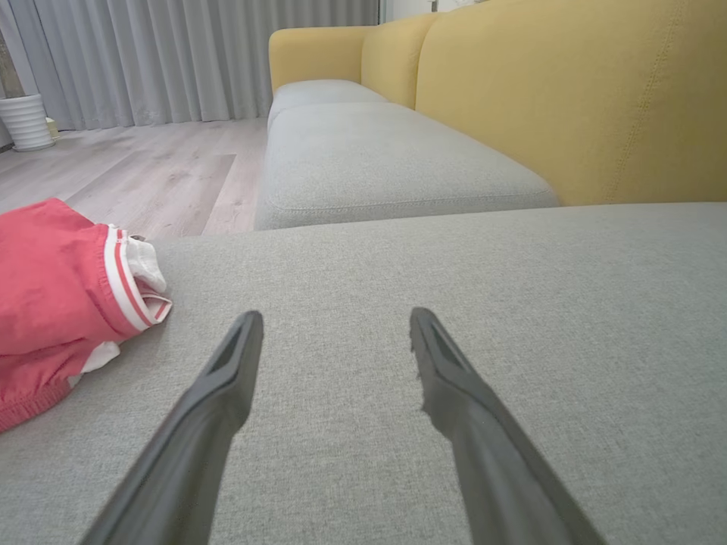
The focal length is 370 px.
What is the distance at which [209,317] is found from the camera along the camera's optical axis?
29.0 cm

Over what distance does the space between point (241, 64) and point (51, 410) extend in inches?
147.98

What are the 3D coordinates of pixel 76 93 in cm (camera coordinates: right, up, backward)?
(-259.0, 162.9, -313.0)

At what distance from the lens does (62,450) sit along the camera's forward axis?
191 millimetres

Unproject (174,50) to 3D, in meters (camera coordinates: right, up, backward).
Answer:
(-1.642, 1.942, -3.127)

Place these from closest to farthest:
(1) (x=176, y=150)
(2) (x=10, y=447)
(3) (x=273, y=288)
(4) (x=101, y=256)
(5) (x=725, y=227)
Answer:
(2) (x=10, y=447)
(4) (x=101, y=256)
(3) (x=273, y=288)
(5) (x=725, y=227)
(1) (x=176, y=150)

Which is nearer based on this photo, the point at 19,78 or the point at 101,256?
the point at 101,256

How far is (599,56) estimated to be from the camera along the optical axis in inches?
25.86

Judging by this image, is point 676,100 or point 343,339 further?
point 676,100

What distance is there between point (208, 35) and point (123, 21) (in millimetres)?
708

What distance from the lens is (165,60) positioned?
3143mm

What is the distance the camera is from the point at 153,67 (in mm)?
3160

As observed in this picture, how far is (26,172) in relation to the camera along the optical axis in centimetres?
205.6

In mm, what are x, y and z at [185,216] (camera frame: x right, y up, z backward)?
(-714, 224, -1438)

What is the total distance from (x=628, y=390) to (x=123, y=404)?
31.6 centimetres

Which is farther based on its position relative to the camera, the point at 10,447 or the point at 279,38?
the point at 279,38

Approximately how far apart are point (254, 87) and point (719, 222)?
3.664 m

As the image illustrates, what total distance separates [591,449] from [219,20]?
3910mm

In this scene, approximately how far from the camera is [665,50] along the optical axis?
0.567m

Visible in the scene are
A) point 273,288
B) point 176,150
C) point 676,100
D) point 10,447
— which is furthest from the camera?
point 176,150

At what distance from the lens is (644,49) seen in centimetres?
58.4

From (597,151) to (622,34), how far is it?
0.589ft

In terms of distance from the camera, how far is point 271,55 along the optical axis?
8.455 feet
